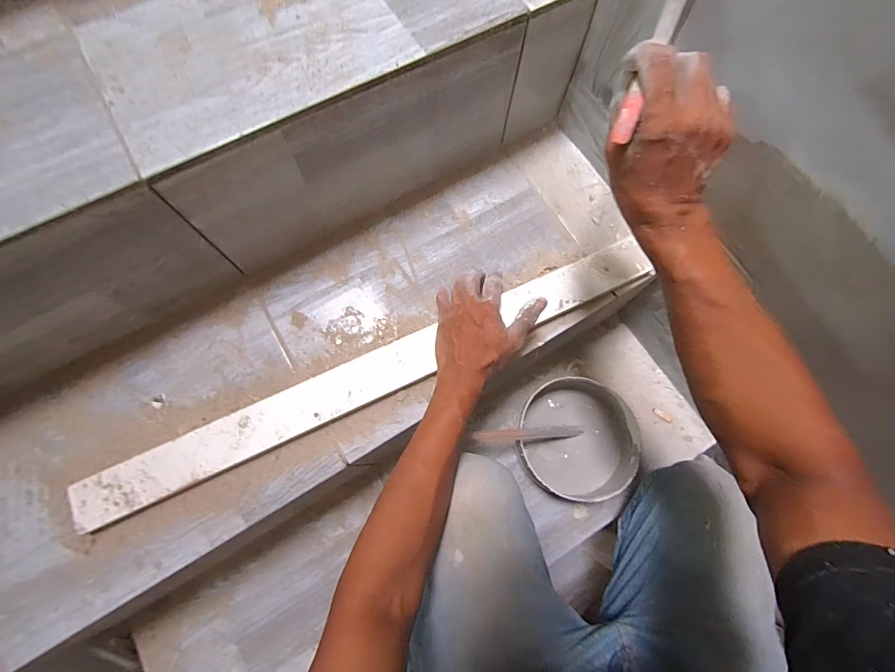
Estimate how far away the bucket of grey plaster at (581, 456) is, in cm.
61.4
